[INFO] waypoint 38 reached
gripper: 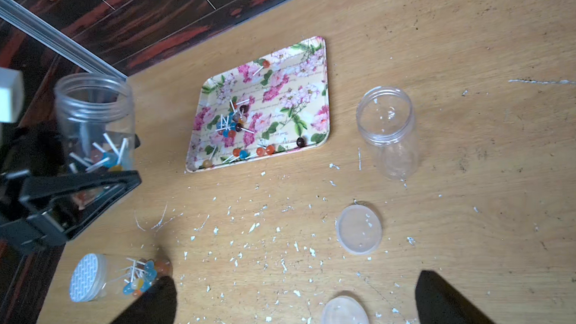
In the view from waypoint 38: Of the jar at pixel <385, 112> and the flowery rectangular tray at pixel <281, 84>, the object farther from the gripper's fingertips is the flowery rectangular tray.
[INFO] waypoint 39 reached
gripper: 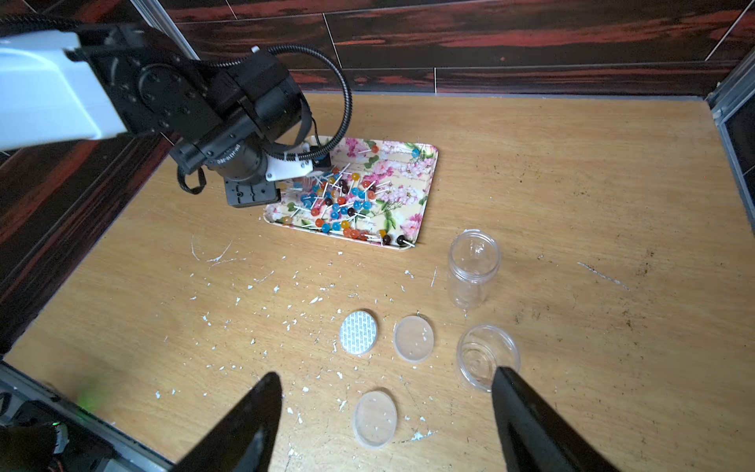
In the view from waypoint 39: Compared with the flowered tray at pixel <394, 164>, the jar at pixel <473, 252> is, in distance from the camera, closer.
